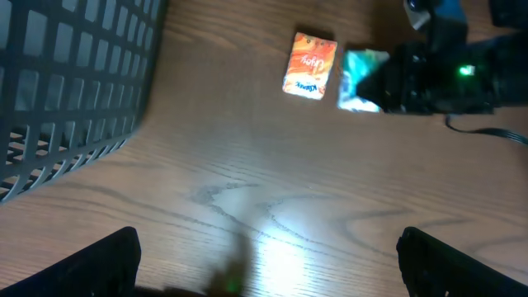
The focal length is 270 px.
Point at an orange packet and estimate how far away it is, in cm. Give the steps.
Location: (311, 64)
Edge pixels: (302, 96), (317, 37)
Span in the image = √((317 - 302)² + (96 - 37)²) = 61 px
True span ≈ 7.4 cm
Depth = focal length · true span / span in the image = 270 · 7.4 / 61 = 32.8 cm
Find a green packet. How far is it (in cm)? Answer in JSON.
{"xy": [359, 78], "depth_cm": 33.5}
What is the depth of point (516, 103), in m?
0.20
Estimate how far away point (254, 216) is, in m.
0.40
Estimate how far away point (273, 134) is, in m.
0.38
